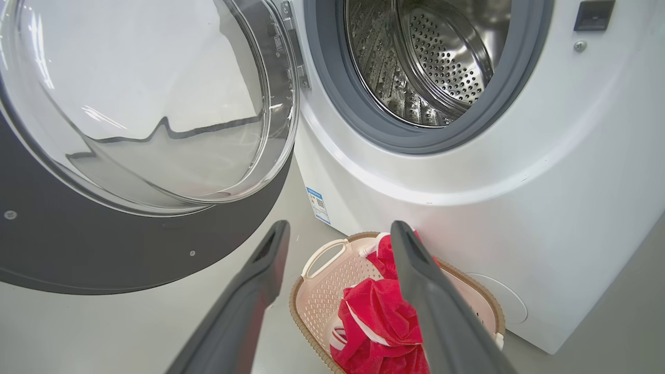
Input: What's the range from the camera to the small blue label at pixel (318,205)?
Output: ~71.3 centimeters
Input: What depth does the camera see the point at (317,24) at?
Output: ~40.6 centimeters
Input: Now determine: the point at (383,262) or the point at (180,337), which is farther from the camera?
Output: the point at (180,337)
